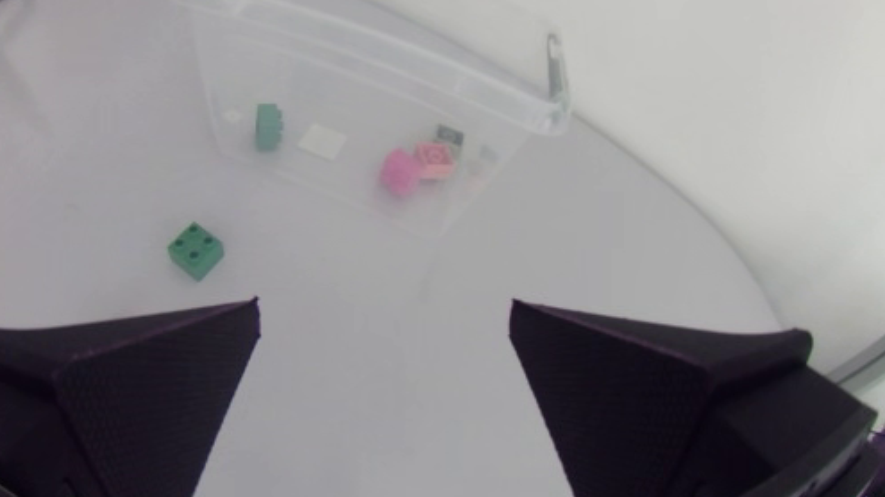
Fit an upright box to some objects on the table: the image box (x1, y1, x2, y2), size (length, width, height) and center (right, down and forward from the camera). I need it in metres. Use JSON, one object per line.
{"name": "green toy block", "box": [168, 222, 223, 281], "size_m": [0.035, 0.033, 0.023], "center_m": [-0.182, 0.009, 0.264]}

